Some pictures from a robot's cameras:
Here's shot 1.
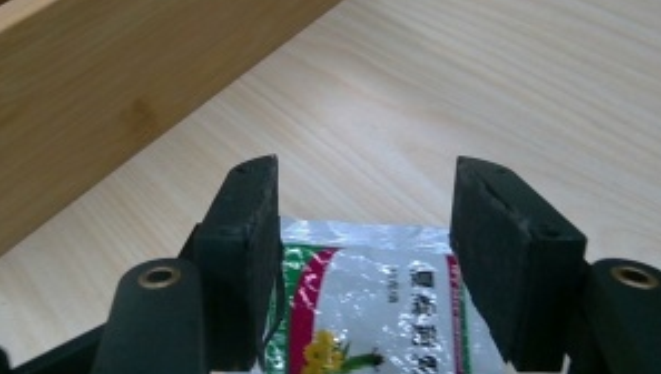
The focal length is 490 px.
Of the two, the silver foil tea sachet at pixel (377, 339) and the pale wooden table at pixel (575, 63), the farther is the pale wooden table.
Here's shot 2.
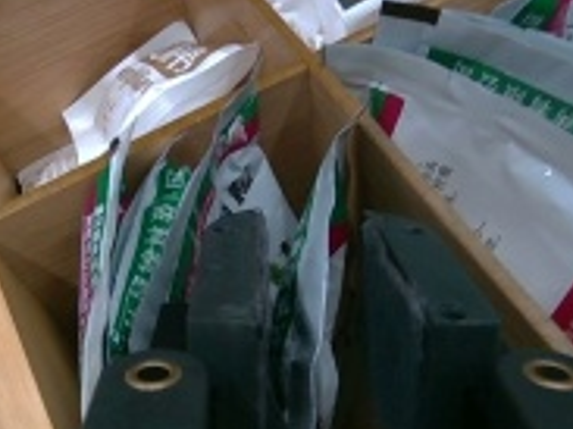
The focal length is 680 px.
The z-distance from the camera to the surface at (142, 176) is 11.9 centimeters.
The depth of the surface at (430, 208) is 10.4 centimeters.
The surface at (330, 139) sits 13.2 centimeters from the camera.
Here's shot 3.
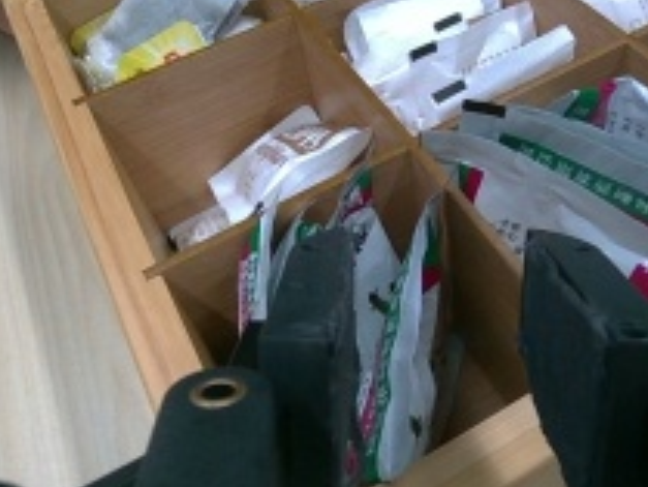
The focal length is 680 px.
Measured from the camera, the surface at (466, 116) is 16.0 centimeters away.
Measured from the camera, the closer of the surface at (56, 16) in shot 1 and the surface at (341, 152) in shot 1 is the surface at (56, 16) in shot 1.
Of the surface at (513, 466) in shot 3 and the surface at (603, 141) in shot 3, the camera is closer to the surface at (513, 466) in shot 3.
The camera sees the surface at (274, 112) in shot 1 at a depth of 21.0 centimeters.
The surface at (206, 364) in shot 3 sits 15.3 centimeters from the camera.
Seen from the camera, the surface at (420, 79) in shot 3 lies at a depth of 19.8 centimeters.
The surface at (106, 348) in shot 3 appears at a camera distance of 23.5 centimeters.
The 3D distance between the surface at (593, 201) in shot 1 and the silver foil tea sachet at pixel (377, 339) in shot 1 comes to 9.3 centimeters.
